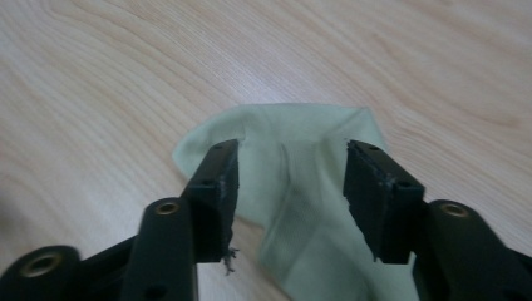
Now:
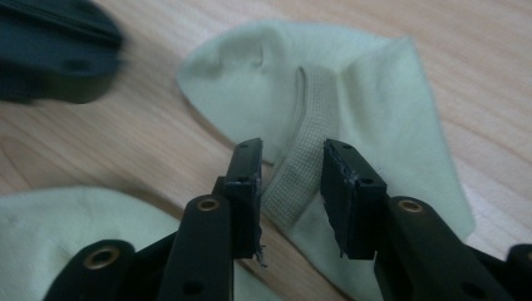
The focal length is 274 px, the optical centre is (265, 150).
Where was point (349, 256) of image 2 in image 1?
on the gripper
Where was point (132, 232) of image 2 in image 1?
out of view
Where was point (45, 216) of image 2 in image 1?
out of view
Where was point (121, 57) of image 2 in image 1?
moved
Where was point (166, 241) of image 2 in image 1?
on the gripper
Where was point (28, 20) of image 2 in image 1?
moved
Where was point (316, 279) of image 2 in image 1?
out of view
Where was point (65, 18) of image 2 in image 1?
moved
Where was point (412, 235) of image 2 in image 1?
on the gripper
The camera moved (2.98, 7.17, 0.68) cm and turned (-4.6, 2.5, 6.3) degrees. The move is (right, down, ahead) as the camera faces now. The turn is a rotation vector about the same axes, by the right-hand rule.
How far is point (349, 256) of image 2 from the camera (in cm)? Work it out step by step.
In image 1: it moves with the camera, so can't triangulate
Depth by eye ≈ 7.6 cm
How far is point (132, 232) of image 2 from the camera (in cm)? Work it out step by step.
In image 1: out of view, so can't triangulate
Depth by eye ≈ 9.3 cm
